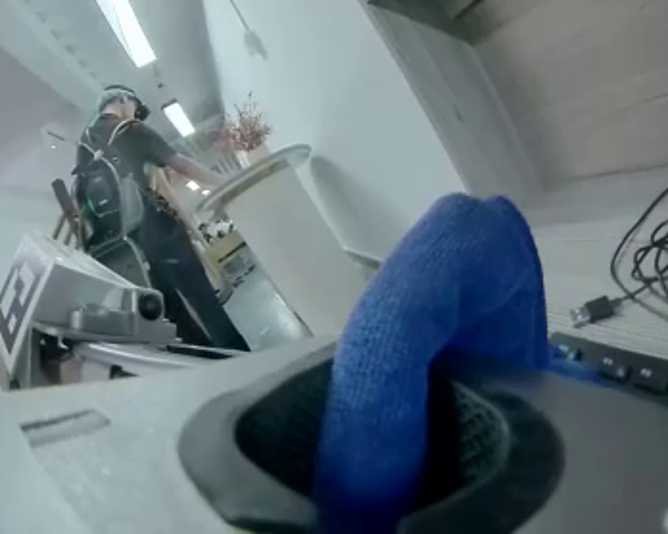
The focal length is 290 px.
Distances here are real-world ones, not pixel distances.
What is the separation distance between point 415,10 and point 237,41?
156.9 cm

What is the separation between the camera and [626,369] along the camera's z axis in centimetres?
9.8

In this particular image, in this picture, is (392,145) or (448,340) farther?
(392,145)

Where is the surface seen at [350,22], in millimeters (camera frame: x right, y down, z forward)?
(20, -560, 517)

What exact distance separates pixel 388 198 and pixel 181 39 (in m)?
3.027

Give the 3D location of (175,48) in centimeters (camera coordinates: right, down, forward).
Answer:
(-179.1, -217.2, 237.0)

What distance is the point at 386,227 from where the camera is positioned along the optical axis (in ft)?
3.746

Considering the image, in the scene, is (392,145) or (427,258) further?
(392,145)

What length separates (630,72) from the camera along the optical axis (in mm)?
158

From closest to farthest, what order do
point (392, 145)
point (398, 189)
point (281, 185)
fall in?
1. point (392, 145)
2. point (398, 189)
3. point (281, 185)

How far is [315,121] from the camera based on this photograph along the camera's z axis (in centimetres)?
107.7

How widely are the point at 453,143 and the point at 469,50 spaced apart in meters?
0.152

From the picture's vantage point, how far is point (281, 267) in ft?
3.435

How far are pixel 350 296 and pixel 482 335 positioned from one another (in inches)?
41.67

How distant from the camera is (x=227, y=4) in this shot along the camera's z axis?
3.620 ft

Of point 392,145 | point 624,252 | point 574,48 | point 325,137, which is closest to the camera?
point 624,252

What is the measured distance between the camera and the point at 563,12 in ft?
0.560

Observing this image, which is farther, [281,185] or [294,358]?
[281,185]

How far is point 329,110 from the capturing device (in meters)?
0.916

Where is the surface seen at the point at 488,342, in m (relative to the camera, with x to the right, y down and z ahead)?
(0.054, 0.029, 0.096)

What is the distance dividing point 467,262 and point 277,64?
52.04 inches

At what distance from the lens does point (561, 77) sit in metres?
0.228

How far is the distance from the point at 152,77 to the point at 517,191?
3824 mm
